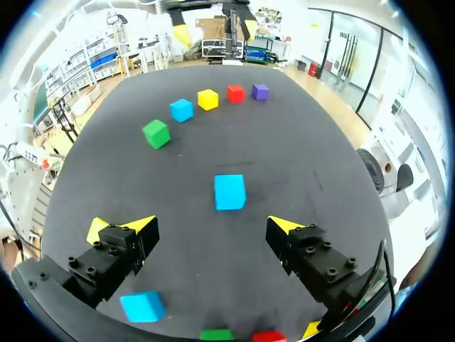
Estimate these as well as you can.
Is the gripper opening of 22 mm wide enough to fit around the yellow cube @ (207, 97)? Answer yes or no.
No
is the small blue cube @ (229, 185) more than 70 mm across
Answer yes or no.
No
To move the partly hidden red cube @ (236, 92) onto the spot where the small blue cube @ (229, 185) is, which way and how far in camera left/right, up/down and forward/back? In millimetres, please. Roughly is fine.
Left 28 mm, down 177 mm and back 138 mm
Answer farther or closer: relative to the camera, which way must the purple cube @ (259, 92) move to reach the small blue cube @ (229, 185)?
Closer
Tell me whether the yellow cube @ (207, 97) needs to go down or up in the image to reach the small blue cube @ (229, 185).
Down
to bring the yellow cube @ (207, 97) to the small blue cube @ (229, 185), closer to camera or farther from camera?
Closer
If the robot picked up the small blue cube @ (229, 185), which way would it have to carry it in the image to reach the purple cube @ (259, 92), down or up?
Up
